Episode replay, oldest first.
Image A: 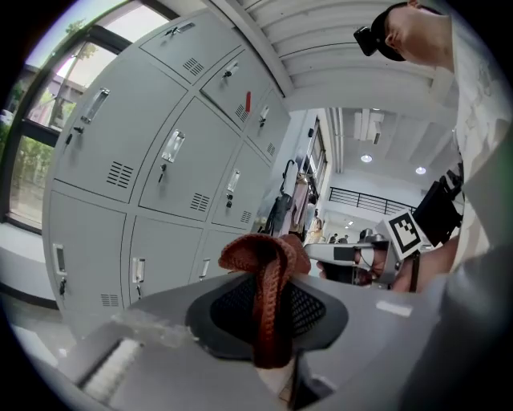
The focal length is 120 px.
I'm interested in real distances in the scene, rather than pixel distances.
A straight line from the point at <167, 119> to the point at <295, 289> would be 20.2 inches long.
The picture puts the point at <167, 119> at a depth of 11.0 inches.
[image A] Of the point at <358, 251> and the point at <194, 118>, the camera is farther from the point at <194, 118>.
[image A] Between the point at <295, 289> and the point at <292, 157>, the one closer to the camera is the point at <295, 289>.
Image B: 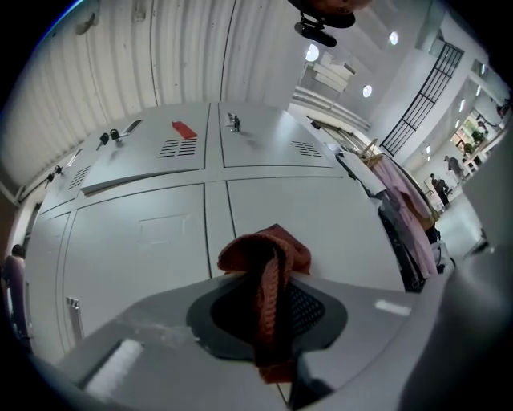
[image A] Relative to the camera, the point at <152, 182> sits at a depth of 11.9 inches.
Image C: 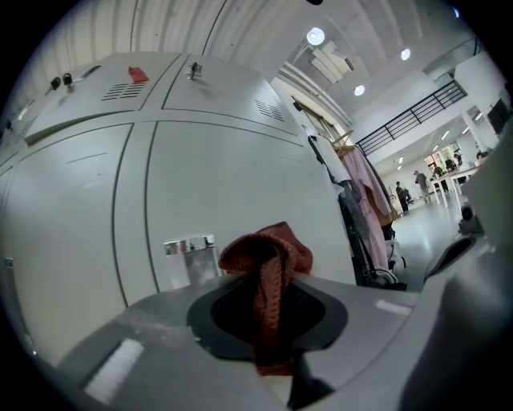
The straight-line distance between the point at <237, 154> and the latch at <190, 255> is 4.9 inches.
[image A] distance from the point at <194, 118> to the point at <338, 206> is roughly 255.7 inches
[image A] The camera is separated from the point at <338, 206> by 211.5 inches.
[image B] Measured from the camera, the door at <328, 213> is 7.1 inches away.
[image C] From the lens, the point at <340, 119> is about 151.6 inches away.
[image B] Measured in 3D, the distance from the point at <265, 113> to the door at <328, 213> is 16.4 inches.
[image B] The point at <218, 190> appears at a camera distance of 6.3 inches.
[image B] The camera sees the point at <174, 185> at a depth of 5.9 inches.
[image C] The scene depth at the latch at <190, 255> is 3.4 inches.
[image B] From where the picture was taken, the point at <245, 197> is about 6.4 inches away.
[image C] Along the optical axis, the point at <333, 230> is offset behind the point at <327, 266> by 1.4 inches.
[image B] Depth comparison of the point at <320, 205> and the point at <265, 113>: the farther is the point at <265, 113>.
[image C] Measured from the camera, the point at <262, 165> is 6.2 inches away.
